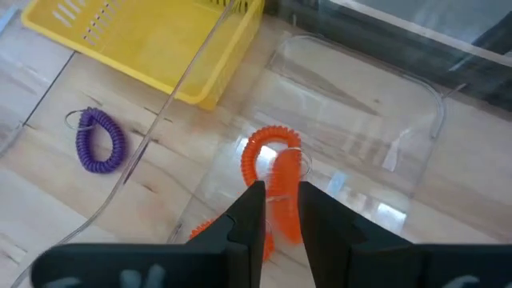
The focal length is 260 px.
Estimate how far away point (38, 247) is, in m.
0.20
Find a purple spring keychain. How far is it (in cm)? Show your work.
Pixel: (93, 116)
Endpoints: (76, 147), (121, 130)
Apparent span = √((121 - 76)² + (147 - 130)²) = 48 px
Physical span ≈ 3.9 cm
Distance from the camera = focal length × physical span / apparent span = 260 × 3.9 / 48 = 21.1 cm
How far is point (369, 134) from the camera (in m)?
0.20
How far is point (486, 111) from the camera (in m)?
0.20
